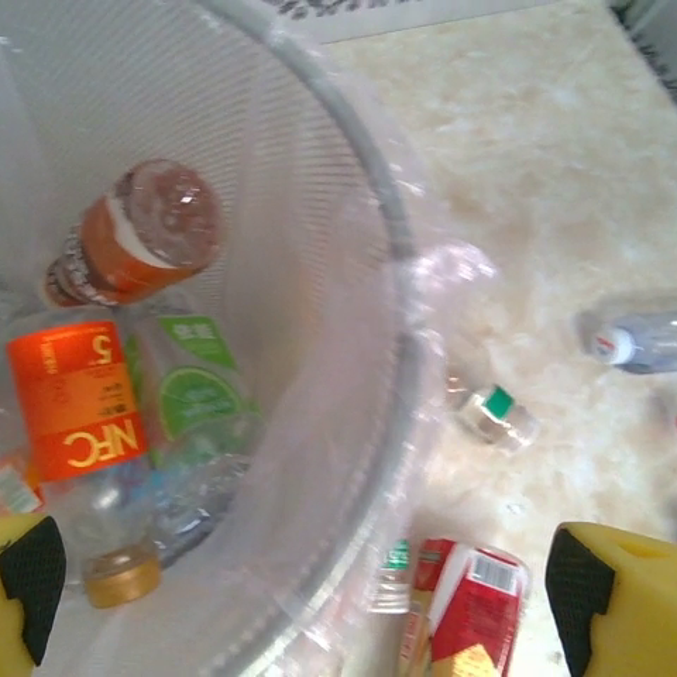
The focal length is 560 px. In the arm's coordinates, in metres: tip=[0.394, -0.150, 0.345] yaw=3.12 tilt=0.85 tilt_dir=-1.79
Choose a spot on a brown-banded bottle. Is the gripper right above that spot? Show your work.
Brown-banded bottle: at (134, 233)
Where the gripper would land: (201, 558)
Error right in the picture ≈ -0.050 m
Error up in the picture ≈ 0.139 m
Picture right, in the arm's axes = (cos(yaw), sin(yaw)) = (cos(3.12), sin(3.12)) = (-1.000, 0.022)
Picture up, in the arm's axes = (-sin(yaw), cos(yaw)) = (-0.022, -1.000)
Move = error right * picture right + error up * picture up = -0.050 * (-1.000, 0.022) + 0.139 * (-0.022, -1.000) = (0.047, -0.140) m
Target = tip + move = (0.394, -0.150) + (0.047, -0.140) = (0.441, -0.290) m
Length of the move = sqrt(0.047^2 + (-0.140)^2) = 0.148 m
Lined up (within 0.02 m)? 0.148 >= 0.02, so no
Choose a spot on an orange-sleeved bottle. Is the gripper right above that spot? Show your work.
Orange-sleeved bottle: at (78, 402)
Where the gripper would land: (201, 558)
Error right in the picture ≈ -0.076 m
Error up in the picture ≈ 0.074 m
Picture right, in the arm's axes = (cos(yaw), sin(yaw)) = (cos(3.12), sin(3.12)) = (-1.000, 0.022)
Picture up, in the arm's axes = (-sin(yaw), cos(yaw)) = (-0.022, -1.000)
Move = error right * picture right + error up * picture up = -0.076 * (-1.000, 0.022) + 0.074 * (-0.022, -1.000) = (0.074, -0.076) m
Target = tip + move = (0.394, -0.150) + (0.074, -0.076) = (0.468, -0.226) m
Length of the move = sqrt(0.074^2 + (-0.076)^2) = 0.106 m
Lined up (within 0.02 m)? 0.106 >= 0.02, so no
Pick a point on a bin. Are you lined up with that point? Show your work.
Bin: at (388, 212)
Where the gripper would land: (201, 558)
Error right in the picture ≈ 0.036 m
Error up in the picture ≈ 0.099 m
Picture right, in the arm's axes = (cos(yaw), sin(yaw)) = (cos(3.12), sin(3.12)) = (-1.000, 0.022)
Picture up, in the arm's axes = (-sin(yaw), cos(yaw)) = (-0.022, -1.000)
Move = error right * picture right + error up * picture up = 0.036 * (-1.000, 0.022) + 0.099 * (-0.022, -1.000) = (-0.038, -0.098) m
Target = tip + move = (0.394, -0.150) + (-0.038, -0.098) = (0.356, -0.248) m
Length of the move = sqrt((-0.038)^2 + (-0.098)^2) = 0.105 m
Lined up (within 0.02 m)? 0.105 >= 0.02, so no
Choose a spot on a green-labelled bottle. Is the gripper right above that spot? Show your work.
Green-labelled bottle: at (191, 388)
Where the gripper would land: (201, 558)
Error right in the picture ≈ -0.018 m
Error up in the picture ≈ 0.086 m
Picture right, in the arm's axes = (cos(yaw), sin(yaw)) = (cos(3.12), sin(3.12)) = (-1.000, 0.022)
Picture up, in the arm's axes = (-sin(yaw), cos(yaw)) = (-0.022, -1.000)
Move = error right * picture right + error up * picture up = -0.018 * (-1.000, 0.022) + 0.086 * (-0.022, -1.000) = (0.016, -0.086) m
Target = tip + move = (0.394, -0.150) + (0.016, -0.086) = (0.410, -0.236) m
Length of the move = sqrt(0.016^2 + (-0.086)^2) = 0.087 m
Lined up (within 0.02 m)? 0.087 >= 0.02, so no
